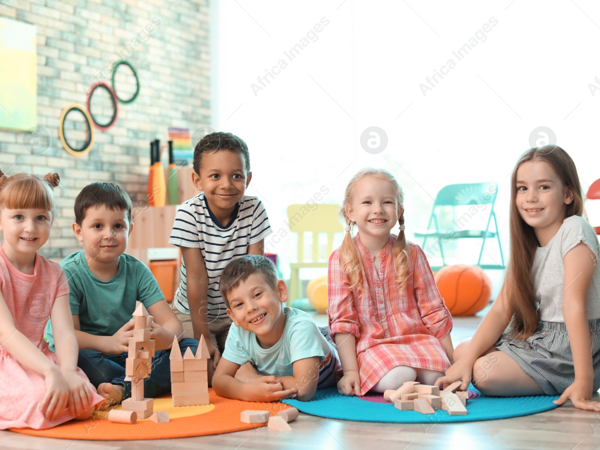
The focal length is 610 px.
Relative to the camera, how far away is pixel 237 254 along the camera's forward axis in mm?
2184

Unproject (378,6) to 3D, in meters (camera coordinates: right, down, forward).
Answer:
(0.64, -1.78, 4.98)

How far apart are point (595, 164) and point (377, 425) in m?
3.49

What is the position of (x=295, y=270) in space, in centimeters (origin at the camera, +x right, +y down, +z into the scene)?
(-3, 35, 464)

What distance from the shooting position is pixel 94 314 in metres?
1.89

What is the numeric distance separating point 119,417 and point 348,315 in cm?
72

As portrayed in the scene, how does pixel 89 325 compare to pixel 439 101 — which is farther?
pixel 439 101

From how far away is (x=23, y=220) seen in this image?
5.18 ft

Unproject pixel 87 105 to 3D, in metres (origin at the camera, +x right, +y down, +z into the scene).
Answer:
(-1.59, -0.90, 4.56)

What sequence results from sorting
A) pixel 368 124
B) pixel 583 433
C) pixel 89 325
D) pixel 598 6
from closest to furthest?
pixel 583 433, pixel 89 325, pixel 598 6, pixel 368 124

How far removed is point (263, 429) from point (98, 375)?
1.89 ft

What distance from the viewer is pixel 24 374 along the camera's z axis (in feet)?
4.92

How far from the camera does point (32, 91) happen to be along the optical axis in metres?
4.11

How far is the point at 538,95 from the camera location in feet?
14.5

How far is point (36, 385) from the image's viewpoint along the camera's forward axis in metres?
1.47

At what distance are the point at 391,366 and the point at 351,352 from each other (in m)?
0.13

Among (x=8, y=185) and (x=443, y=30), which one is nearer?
(x=8, y=185)

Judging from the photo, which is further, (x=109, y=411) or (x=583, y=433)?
(x=109, y=411)

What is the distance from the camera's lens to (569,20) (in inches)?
169

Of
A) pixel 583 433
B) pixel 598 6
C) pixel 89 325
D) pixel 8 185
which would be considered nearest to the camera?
pixel 583 433

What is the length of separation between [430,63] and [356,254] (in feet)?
10.7

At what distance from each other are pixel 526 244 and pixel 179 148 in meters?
3.74

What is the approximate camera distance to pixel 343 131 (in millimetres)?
5069
